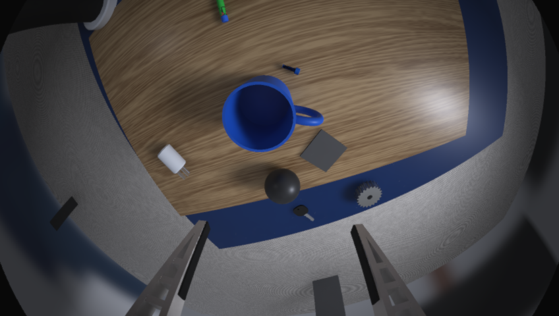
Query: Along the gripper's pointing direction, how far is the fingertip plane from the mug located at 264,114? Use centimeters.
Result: about 19.3 centimeters
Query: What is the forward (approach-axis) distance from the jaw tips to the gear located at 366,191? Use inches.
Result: about 7.5 inches
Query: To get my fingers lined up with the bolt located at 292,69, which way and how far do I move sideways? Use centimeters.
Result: right by 1.2 centimeters
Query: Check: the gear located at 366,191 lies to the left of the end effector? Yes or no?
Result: no
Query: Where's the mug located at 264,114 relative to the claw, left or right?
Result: left
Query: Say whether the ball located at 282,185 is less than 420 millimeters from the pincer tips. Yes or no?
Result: yes
